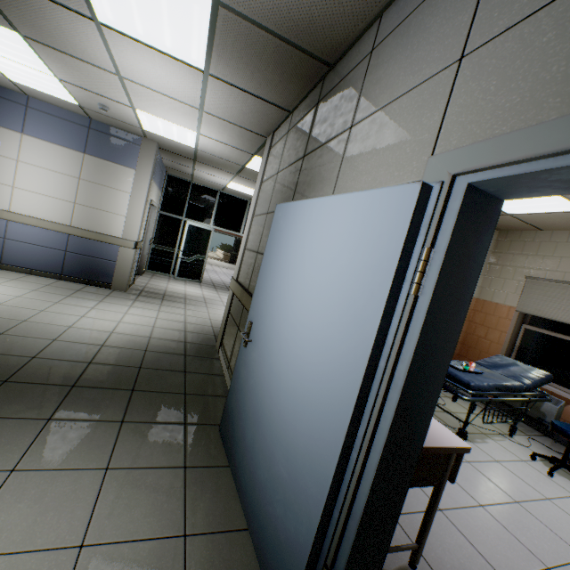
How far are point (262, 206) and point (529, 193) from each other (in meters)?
3.14

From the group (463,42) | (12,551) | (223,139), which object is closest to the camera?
(463,42)

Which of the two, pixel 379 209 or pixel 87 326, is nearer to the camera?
pixel 379 209

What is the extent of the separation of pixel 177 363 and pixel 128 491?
190 centimetres

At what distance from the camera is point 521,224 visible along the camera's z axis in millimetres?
5098

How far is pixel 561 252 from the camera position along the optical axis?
482cm

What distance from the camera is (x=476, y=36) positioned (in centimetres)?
109

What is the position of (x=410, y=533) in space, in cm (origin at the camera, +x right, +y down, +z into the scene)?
(89, 176, 202)

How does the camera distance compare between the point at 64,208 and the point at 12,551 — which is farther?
the point at 64,208

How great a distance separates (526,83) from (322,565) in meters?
1.93

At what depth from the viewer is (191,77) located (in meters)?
3.13

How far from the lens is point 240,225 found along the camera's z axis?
1020 cm

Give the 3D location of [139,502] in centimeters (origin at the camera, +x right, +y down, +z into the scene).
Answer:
(-88, 132, 172)

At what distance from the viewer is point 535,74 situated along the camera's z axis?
2.81 feet

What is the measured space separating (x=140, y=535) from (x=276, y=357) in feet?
3.89

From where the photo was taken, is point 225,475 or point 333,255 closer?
point 333,255

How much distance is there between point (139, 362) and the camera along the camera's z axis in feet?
11.2

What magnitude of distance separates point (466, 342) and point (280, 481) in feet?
19.4

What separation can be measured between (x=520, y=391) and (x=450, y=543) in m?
2.66

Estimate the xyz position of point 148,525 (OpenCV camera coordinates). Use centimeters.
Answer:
(-77, 136, 160)

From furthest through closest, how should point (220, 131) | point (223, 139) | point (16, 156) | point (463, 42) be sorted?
point (16, 156) > point (223, 139) > point (220, 131) > point (463, 42)

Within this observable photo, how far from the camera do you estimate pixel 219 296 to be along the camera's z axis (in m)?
8.66

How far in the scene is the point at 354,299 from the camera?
1263 millimetres
